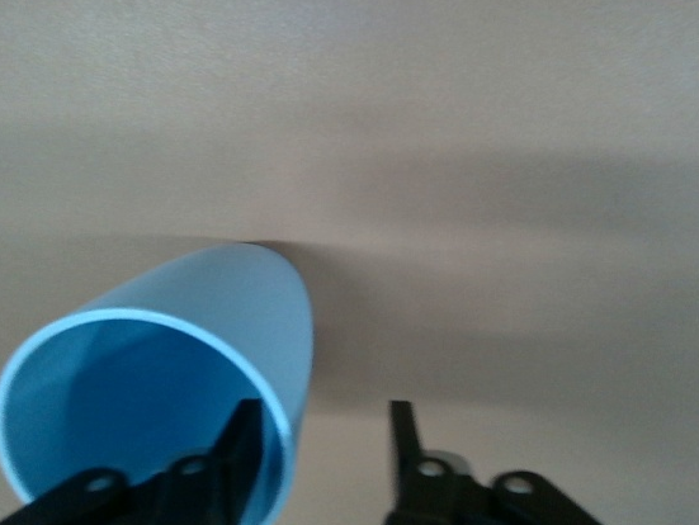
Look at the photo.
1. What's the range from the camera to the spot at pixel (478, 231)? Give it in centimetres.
I'd say 20.9 cm.
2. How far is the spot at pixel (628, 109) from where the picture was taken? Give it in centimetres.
The camera is 19.0 cm from the spot at pixel (628, 109).
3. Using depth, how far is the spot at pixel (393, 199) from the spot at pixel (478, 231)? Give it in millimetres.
~39 mm
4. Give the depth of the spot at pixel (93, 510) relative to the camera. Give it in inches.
Looks like 4.0 in.
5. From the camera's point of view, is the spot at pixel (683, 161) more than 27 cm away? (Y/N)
N
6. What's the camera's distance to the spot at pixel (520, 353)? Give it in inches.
About 8.8 in from the camera.
